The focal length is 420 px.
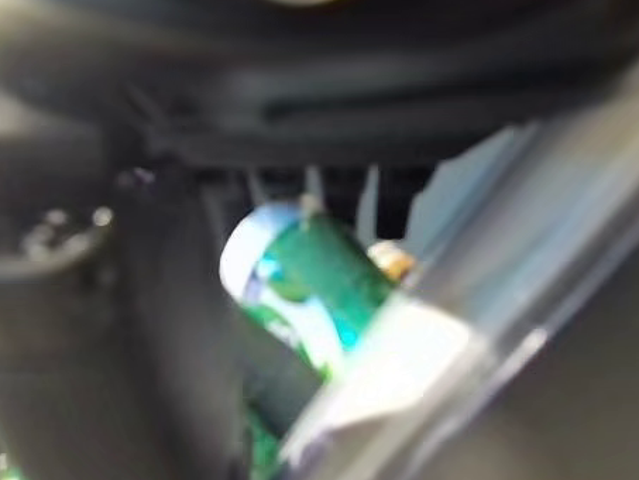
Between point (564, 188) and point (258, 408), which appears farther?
point (258, 408)

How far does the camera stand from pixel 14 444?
2.75 inches

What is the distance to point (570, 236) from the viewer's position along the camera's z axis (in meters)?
0.074

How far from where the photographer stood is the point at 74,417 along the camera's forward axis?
0.219 ft

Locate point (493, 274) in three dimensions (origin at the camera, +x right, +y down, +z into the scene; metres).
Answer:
(0.034, 0.007, 0.082)

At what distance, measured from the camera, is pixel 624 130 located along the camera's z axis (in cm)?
7.1

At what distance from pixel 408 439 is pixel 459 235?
44 mm

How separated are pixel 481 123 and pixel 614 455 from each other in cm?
7.6

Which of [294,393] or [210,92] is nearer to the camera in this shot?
[210,92]

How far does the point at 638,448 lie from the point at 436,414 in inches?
1.68

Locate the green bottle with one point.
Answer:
(318,273)

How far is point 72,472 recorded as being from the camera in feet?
0.240

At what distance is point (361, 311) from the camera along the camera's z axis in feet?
0.404

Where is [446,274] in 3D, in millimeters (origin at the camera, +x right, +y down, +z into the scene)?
(27, 7, 91)

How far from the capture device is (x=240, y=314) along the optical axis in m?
0.123

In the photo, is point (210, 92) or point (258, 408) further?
point (258, 408)

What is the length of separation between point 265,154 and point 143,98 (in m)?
0.018

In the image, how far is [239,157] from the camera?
0.067 meters
